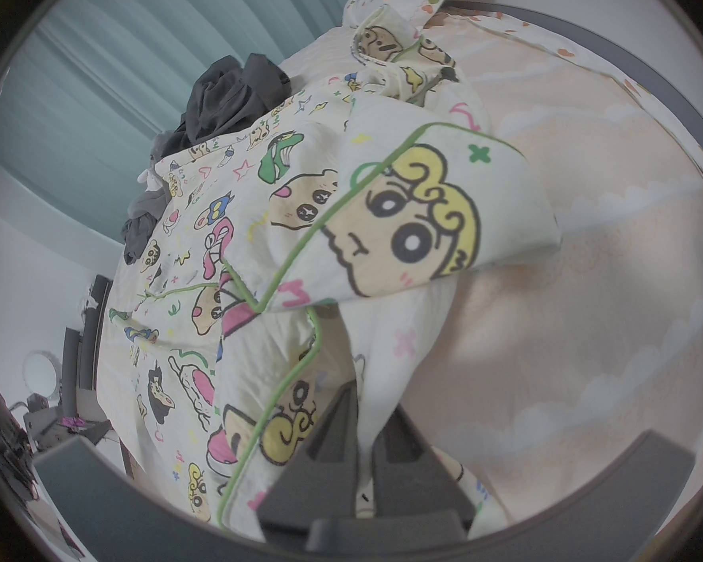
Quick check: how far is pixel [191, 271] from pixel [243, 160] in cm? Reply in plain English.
Pixel [243, 160] lies at a distance from pixel [191, 271] of about 14 centimetres.
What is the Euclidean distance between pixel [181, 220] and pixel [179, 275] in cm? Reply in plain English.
The vector from pixel [181, 220] to pixel [179, 275] has a length of 12 centimetres.
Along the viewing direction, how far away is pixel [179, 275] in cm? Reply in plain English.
Measured from the camera, pixel [179, 275] is 17 centimetres away.
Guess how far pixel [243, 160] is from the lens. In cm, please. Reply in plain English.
The z-distance from the camera to pixel [243, 160] is 20 centimetres.
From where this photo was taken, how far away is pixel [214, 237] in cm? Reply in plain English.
Pixel [214, 237] lies at roughly 16 centimetres from the camera.
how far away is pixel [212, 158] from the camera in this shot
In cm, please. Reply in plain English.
Pixel [212, 158] is at a depth of 25 centimetres.
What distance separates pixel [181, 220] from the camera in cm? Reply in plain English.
From the viewpoint of this photo, pixel [181, 220] is 24 centimetres away.
